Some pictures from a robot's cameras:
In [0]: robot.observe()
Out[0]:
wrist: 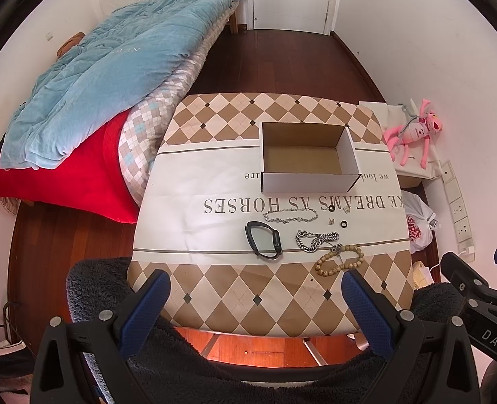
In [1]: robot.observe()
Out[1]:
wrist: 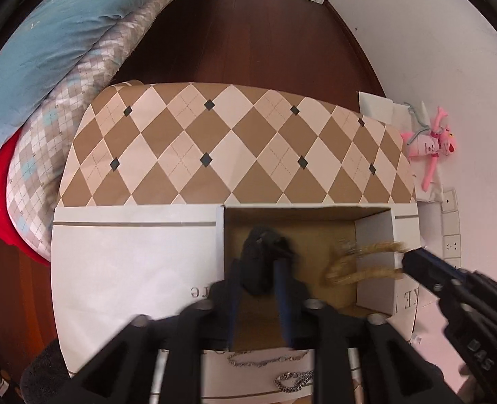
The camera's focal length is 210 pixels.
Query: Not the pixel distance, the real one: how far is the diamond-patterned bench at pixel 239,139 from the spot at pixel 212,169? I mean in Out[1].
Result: 5.3 cm
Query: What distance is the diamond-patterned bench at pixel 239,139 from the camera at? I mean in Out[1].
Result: 25.6 cm
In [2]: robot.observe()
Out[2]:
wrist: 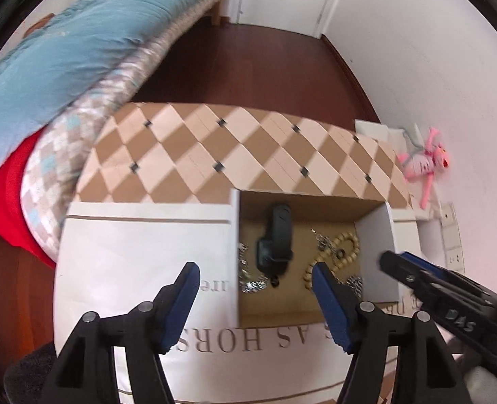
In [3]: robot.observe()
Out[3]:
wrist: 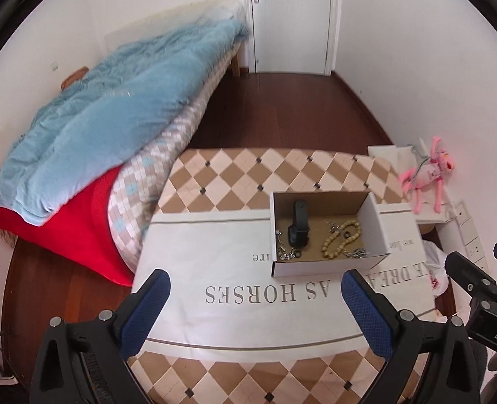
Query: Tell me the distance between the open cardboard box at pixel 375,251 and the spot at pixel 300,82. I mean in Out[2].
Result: 126.7 cm
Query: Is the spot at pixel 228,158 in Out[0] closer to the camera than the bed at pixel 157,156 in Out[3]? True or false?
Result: True
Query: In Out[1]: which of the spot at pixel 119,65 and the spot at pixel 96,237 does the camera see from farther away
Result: The spot at pixel 119,65
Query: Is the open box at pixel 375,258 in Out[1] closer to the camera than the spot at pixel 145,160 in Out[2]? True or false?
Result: True
